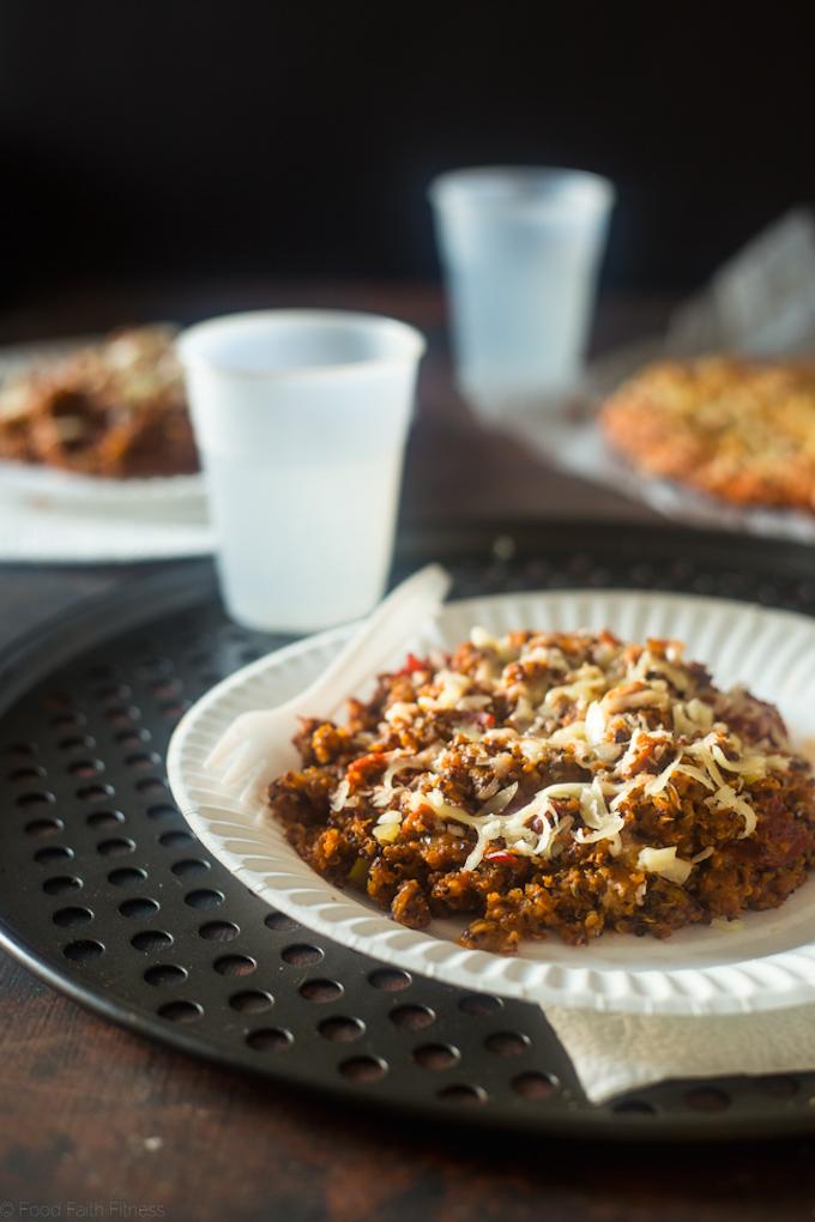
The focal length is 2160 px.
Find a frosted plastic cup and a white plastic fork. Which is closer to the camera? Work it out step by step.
Frosted plastic cup: pixel (301, 455), depth ≈ 73.5 cm
White plastic fork: pixel (326, 691), depth ≈ 62.4 cm
Compare the depths: 62.4 < 73.5
Answer: white plastic fork
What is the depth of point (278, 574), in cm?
75.2
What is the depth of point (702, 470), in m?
0.94
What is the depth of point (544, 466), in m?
0.98
